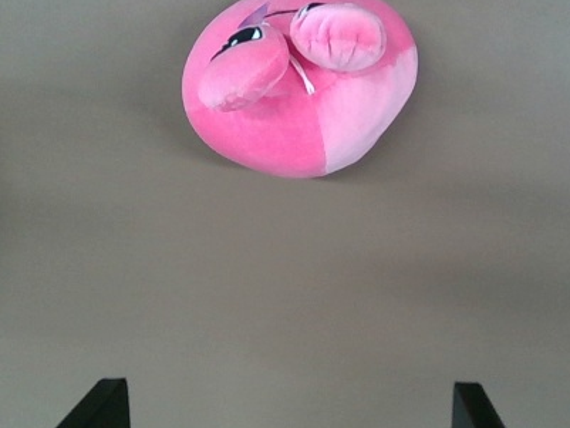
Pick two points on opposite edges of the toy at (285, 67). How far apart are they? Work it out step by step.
True size ≈ 14.5 cm
Edges: (215, 20), (382, 131)
Apparent size = √((382 − 215)² + (131 − 20)²) = 201 px
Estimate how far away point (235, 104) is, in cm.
31.3
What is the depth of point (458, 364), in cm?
59.2
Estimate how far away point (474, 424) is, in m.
0.13
